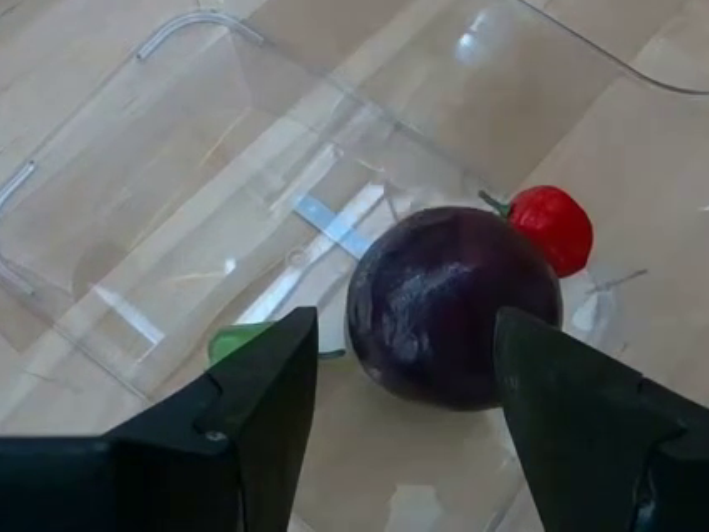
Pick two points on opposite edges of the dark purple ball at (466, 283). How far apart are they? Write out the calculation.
Physical size ≈ 6.0 cm
Endpoints: (384, 387), (512, 227)
Size in the image = √((512 − 384)² + (387 − 227)²) = 205 px
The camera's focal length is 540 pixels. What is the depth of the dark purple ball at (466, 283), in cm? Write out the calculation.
Distance from the camera = focal length × physical size ÷ size in the image = 540 × 6.0 ÷ 205 = 15.8 cm
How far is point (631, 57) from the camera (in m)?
0.246
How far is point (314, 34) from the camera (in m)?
0.243
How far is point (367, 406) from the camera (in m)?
0.197
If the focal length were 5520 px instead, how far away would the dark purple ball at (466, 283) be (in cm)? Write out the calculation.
Distance from the camera = focal length × physical size ÷ size in the image = 5520 × 6.0 ÷ 205 = 161.6 cm
